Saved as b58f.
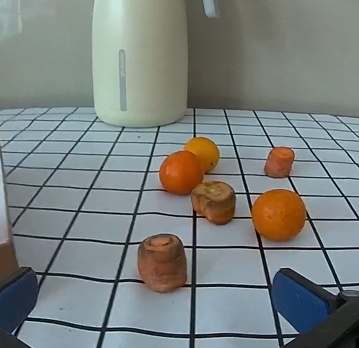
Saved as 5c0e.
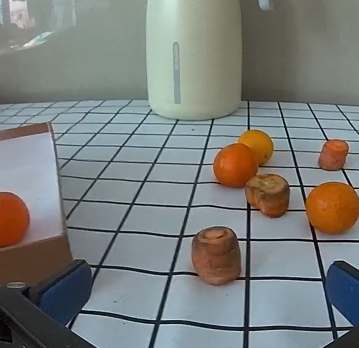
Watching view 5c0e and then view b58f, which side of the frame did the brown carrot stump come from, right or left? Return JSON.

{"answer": "right"}

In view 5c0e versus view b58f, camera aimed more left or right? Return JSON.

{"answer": "left"}

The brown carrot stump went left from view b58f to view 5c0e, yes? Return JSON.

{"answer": "no"}

